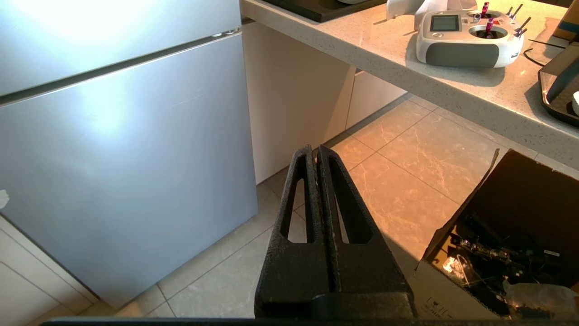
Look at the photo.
What's nearer the camera in this picture, the open cardboard box or the spot at <393, 128>? Reply in plain English. -> The open cardboard box is in front.
what depth is the spot at <371, 186> at
Reply in plain English. -> I'd estimate 138.8 cm.
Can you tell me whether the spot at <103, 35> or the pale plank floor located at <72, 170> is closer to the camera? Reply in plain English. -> I can't tell, because I don't see any pale plank floor.
depth from camera for the spot at <240, 281>
Reply in plain English. -> Somewhere near 107.4 cm.
